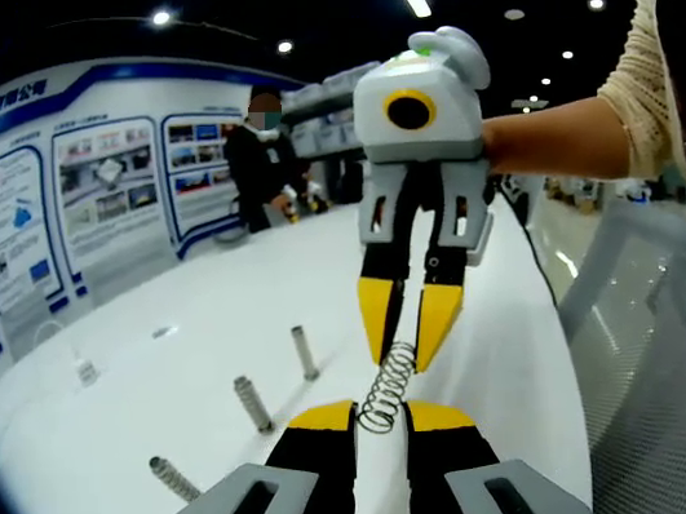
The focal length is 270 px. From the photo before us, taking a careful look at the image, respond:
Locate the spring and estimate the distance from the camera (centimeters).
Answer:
[394,375], 13.5 centimeters

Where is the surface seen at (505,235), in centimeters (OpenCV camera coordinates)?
(40.3, -5.9, 59.9)

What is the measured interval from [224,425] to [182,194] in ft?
7.575

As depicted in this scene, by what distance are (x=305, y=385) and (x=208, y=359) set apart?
6.07 inches

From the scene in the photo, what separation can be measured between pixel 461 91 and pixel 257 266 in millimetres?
667

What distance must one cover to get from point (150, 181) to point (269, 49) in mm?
2221

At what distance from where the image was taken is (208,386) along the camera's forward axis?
0.258 meters

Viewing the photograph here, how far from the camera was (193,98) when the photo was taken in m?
1.950

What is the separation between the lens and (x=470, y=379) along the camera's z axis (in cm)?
20.7

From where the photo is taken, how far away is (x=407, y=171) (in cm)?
16.6

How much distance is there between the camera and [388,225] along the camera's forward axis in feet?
0.519

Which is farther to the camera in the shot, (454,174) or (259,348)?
(259,348)

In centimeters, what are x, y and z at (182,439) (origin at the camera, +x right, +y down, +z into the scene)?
(-15.6, 16.4, 18.1)

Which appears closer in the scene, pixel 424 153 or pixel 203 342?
pixel 424 153

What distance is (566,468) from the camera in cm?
9.1

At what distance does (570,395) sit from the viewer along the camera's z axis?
0.145 metres

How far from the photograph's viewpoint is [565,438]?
0.113 m

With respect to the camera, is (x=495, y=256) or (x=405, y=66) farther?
(x=495, y=256)
